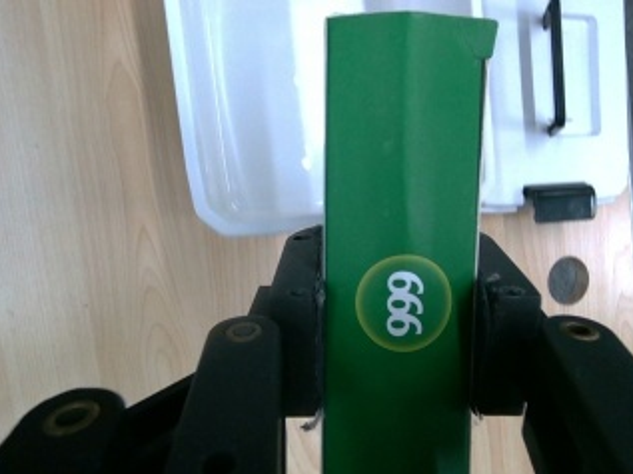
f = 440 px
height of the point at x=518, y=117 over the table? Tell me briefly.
Relative to the table, the height of the point at x=518, y=117 is 1.1 inches.
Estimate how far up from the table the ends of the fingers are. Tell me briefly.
The tool tip's height over the table is 10.3 inches.
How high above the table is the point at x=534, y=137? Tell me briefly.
The point at x=534, y=137 is 1.1 inches above the table.
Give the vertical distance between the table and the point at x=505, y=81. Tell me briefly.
The point at x=505, y=81 is 1.1 inches above the table.
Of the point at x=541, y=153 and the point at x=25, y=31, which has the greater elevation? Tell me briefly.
The one that's higher is the point at x=541, y=153.
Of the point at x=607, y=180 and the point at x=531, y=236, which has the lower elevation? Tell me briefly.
Of the point at x=607, y=180 and the point at x=531, y=236, the point at x=531, y=236 is lower.
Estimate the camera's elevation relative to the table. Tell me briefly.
The lens's height over the table is 14.4 inches.
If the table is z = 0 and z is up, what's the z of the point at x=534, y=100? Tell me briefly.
Measured up from the table, the point at x=534, y=100 is at 1.1 inches.
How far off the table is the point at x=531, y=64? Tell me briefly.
Relative to the table, the height of the point at x=531, y=64 is 1.1 inches.
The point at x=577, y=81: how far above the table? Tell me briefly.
The point at x=577, y=81 is 1.0 inches above the table.
